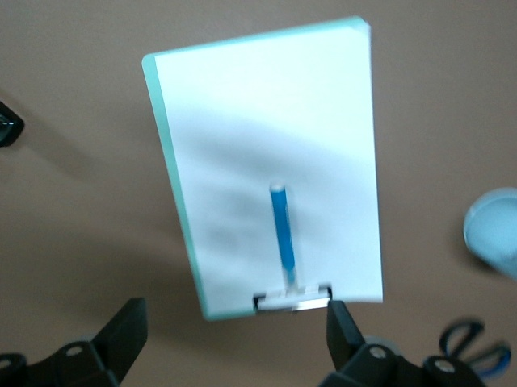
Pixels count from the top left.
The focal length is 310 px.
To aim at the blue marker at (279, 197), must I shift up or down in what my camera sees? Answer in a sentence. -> Pointing the TCP at the blue marker means moving it in the image up.
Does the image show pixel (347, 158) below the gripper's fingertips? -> No.
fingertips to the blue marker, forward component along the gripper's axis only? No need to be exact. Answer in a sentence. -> The gripper's remaining advance to be level with the blue marker is 183 mm.
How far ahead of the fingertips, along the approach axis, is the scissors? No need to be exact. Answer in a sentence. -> The scissors lie ahead of the gripper tips, along the gripper axis, by 219 mm.
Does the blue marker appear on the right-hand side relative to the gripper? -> Yes
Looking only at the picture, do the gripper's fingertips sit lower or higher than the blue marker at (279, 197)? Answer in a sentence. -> In the picture, the gripper's fingertips appear lower than the blue marker at (279, 197).
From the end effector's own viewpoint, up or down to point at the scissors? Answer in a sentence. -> The gripper, to aim squarely at the scissors, must move in the image down.
